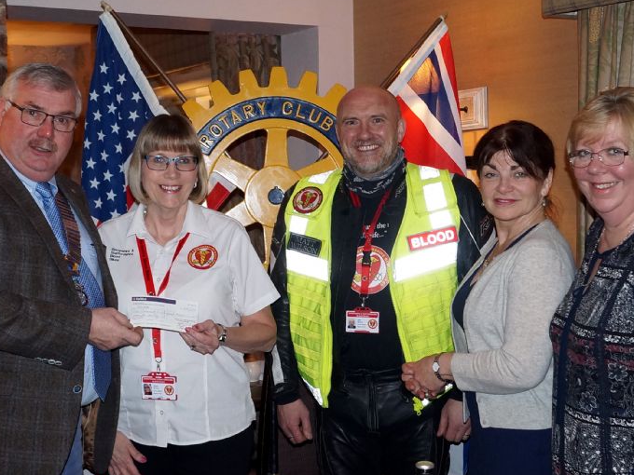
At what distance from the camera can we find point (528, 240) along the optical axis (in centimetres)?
211

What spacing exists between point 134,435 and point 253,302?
0.53m

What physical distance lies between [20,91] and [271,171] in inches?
61.6

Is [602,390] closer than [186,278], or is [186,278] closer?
[602,390]

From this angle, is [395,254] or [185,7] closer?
[395,254]

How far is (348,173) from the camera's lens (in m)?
2.77

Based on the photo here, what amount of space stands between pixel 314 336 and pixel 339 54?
99.2 inches

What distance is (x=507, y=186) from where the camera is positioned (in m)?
2.21

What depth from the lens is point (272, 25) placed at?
15.0ft

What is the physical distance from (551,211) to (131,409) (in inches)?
55.0

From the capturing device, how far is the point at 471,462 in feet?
7.25

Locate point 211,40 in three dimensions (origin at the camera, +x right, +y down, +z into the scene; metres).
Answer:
(-0.63, -1.17, 4.67)

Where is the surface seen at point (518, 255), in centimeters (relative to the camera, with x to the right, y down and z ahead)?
(54, 5, 208)

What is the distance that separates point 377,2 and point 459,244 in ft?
7.99

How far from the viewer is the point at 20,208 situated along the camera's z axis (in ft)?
6.71

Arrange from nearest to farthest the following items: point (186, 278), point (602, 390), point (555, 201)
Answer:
point (602, 390)
point (186, 278)
point (555, 201)

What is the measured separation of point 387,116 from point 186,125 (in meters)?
0.73

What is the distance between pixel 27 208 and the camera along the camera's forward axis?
80.9 inches

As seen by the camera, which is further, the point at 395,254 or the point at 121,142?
the point at 121,142

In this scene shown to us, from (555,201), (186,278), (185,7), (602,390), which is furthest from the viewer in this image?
(185,7)

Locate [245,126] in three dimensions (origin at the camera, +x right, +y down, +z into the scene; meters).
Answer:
(-0.32, -0.50, 3.57)

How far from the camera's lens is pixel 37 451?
2.03m

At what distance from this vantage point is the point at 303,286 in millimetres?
2715
